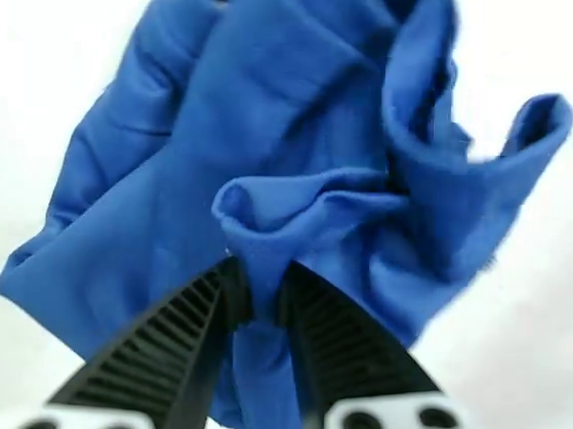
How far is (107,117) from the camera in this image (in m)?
0.150

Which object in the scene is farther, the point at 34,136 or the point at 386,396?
the point at 34,136

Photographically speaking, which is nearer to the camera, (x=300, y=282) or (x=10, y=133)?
(x=300, y=282)

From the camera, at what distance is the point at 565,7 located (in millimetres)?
155

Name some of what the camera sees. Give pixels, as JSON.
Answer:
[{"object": "blue shirt", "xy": [281, 113]}]

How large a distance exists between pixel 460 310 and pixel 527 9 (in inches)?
4.80

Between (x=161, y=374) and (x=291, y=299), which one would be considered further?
(x=291, y=299)

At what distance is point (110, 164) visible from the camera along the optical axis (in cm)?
15.8

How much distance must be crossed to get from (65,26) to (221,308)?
11.4cm

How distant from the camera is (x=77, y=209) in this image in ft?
0.560

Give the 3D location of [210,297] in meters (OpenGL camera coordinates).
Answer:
(-0.019, -0.020, -0.113)

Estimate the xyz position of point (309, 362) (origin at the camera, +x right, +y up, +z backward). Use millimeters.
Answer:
(4, -29, -92)

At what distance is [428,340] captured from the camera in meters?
0.214

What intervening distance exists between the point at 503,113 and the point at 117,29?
13.9 cm

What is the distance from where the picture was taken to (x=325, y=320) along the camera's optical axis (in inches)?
4.05

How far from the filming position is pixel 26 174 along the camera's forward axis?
6.95 inches

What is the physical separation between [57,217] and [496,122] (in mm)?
167

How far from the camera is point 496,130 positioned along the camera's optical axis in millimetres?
173
